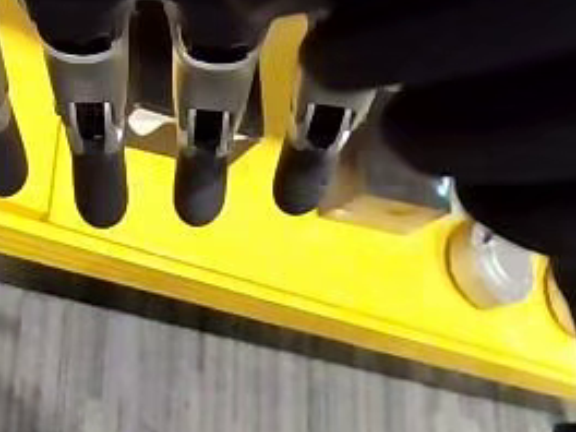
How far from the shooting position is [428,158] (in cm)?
7.0

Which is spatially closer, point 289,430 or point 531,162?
point 531,162

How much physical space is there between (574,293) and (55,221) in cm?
41.4

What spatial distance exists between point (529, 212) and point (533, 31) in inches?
0.75

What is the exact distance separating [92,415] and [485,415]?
1.970 ft

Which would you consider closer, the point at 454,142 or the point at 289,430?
the point at 454,142

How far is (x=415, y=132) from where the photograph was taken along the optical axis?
0.070 m

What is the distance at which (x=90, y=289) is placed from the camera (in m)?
0.666

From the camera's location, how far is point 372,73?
0.067 m

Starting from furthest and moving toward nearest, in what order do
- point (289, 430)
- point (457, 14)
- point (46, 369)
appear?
1. point (289, 430)
2. point (46, 369)
3. point (457, 14)

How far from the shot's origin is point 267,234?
1.732 ft

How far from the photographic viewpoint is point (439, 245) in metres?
0.651

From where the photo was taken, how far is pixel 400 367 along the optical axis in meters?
0.894

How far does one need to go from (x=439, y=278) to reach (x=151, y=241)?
0.962ft

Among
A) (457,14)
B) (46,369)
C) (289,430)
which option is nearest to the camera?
(457,14)

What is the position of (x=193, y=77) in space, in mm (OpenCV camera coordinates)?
(-20, -28, 141)

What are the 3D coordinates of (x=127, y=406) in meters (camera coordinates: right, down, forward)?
(-0.165, 0.196, 0.643)

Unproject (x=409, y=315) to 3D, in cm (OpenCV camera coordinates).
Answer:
(10.7, 9.1, 59.9)

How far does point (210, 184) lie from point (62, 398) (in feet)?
1.664

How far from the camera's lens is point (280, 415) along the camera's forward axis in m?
0.751

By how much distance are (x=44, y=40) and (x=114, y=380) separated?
0.567 meters

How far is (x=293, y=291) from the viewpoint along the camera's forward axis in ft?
1.737
